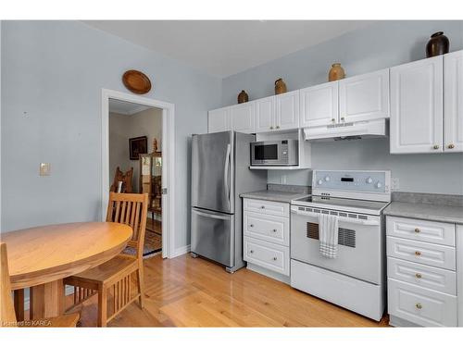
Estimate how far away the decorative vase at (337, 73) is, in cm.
234.8
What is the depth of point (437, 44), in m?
1.834
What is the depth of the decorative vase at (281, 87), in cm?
280.5
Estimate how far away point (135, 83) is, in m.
2.682
